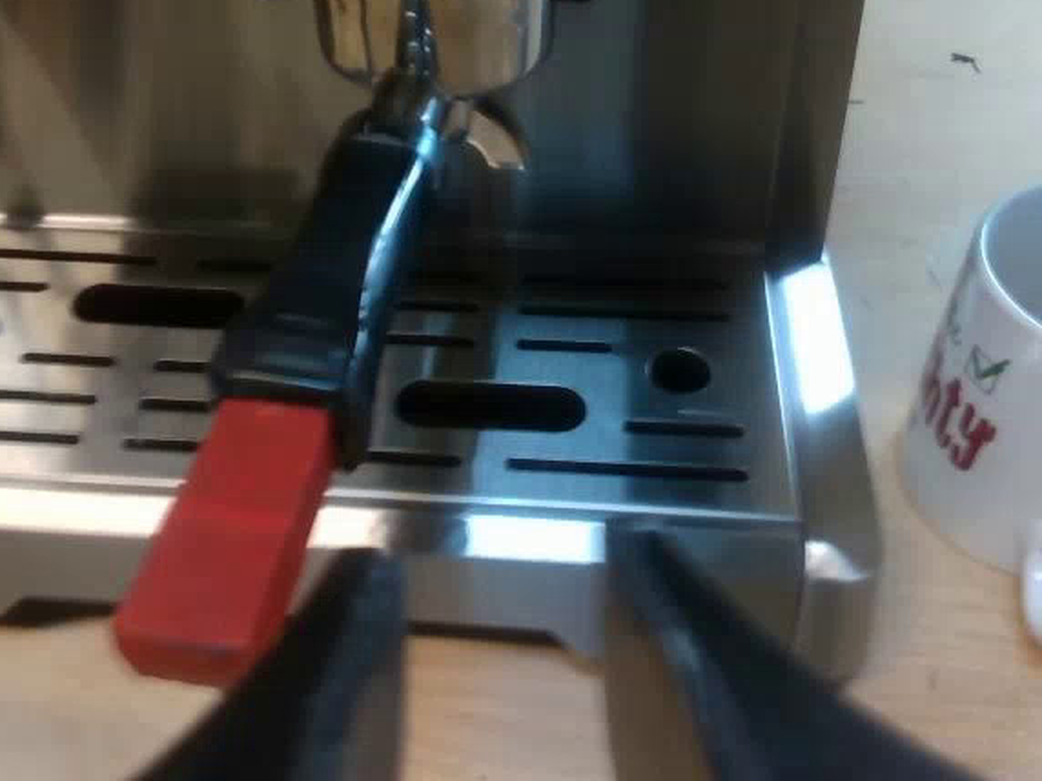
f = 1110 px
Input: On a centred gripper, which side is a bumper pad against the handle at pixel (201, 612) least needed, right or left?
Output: right
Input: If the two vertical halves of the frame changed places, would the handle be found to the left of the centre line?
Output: no
